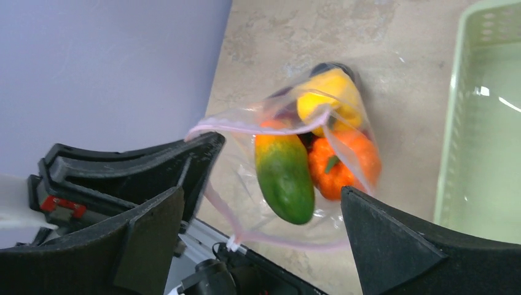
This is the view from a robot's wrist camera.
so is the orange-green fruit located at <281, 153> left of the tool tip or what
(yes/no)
no
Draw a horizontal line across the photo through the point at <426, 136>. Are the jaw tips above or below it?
below
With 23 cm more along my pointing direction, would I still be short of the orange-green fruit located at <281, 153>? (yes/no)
no
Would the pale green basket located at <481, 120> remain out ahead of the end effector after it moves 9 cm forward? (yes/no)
yes
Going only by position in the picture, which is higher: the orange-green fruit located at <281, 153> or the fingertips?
the orange-green fruit located at <281, 153>
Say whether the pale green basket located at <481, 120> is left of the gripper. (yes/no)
no
